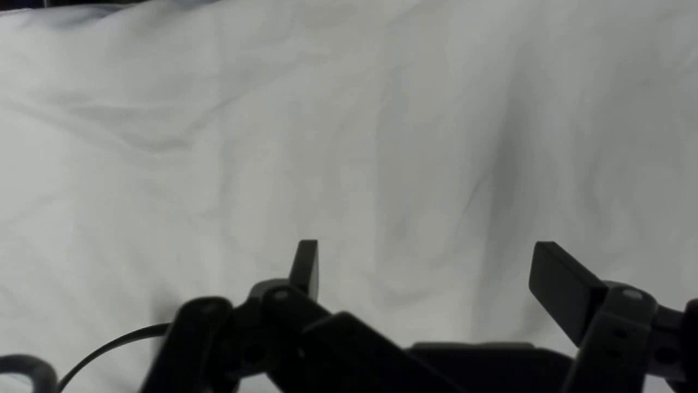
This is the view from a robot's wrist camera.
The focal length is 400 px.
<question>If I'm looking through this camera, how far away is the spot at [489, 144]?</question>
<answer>In this image, the depth of the spot at [489, 144] is roughly 247 mm.</answer>
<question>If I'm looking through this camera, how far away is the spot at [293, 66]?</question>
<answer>In this image, the depth of the spot at [293, 66] is roughly 266 mm.</answer>
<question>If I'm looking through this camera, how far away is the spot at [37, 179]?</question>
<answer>In this image, the depth of the spot at [37, 179] is roughly 322 mm.</answer>
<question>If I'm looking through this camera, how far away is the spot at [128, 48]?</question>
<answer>In this image, the depth of the spot at [128, 48] is roughly 288 mm.</answer>
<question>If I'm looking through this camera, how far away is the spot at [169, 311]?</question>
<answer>In this image, the depth of the spot at [169, 311] is roughly 316 mm.</answer>
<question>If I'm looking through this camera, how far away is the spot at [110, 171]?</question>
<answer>In this image, the depth of the spot at [110, 171] is roughly 308 mm.</answer>
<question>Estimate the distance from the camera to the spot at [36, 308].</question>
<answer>The z-distance from the camera to the spot at [36, 308] is 341 mm.</answer>
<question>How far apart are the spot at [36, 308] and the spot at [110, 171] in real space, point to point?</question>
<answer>The segment joining the spot at [36, 308] and the spot at [110, 171] has a length of 145 mm.</answer>
